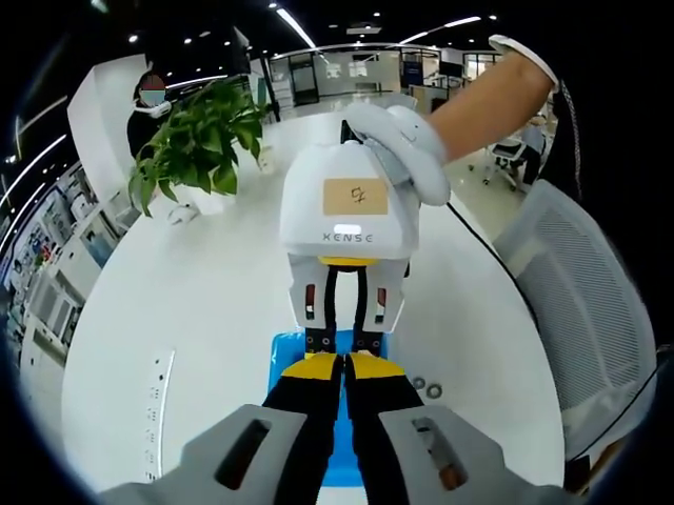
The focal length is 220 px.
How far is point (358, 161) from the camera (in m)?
0.09
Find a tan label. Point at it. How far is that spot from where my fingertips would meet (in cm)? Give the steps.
Where the fingertips would meet: at (347, 358), depth ≈ 11.6 cm
Tan label: at (354, 196), depth ≈ 8.6 cm
Forward = object depth - fingertip depth = 8.6 - 11.6 = -3.0 cm
Right of the fingertips ≈ 0.2 cm
Down from the fingertips ≈ -8.2 cm
Straight-line distance = √(forward² + right² + down²) = √((-3.0)² + 0.2² + (-8.2)²) = 8.7 cm
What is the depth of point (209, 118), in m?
0.35
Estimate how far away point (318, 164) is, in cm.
9.2
